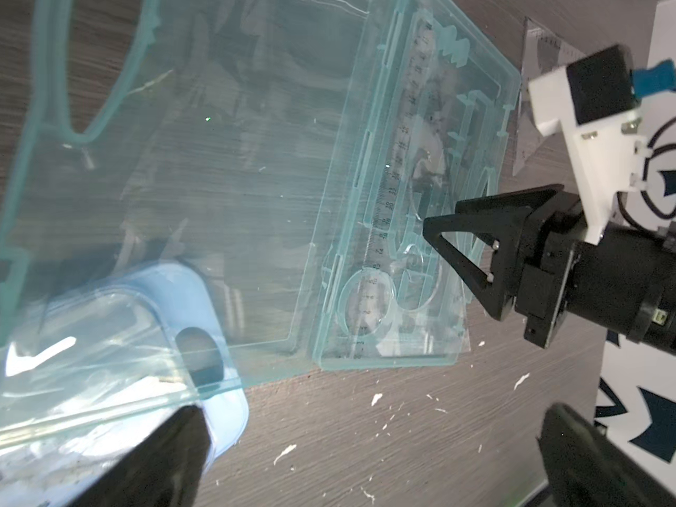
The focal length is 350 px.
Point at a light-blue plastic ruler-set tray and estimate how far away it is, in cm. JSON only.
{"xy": [212, 254], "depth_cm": 18.5}
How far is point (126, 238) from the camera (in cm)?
16.0
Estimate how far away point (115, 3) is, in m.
0.15
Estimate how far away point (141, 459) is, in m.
0.07
